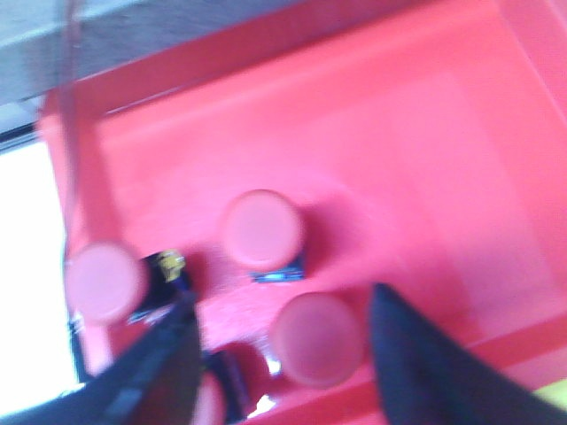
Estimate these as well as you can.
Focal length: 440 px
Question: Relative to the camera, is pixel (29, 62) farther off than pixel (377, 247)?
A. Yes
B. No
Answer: B

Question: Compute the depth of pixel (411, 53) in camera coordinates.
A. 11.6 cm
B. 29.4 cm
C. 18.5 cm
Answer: B

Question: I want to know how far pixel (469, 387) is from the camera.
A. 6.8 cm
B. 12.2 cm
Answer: A

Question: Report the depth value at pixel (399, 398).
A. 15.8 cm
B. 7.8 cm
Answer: B

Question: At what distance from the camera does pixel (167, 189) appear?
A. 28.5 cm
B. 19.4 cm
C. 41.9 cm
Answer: A

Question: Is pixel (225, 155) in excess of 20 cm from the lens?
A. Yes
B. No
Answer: A

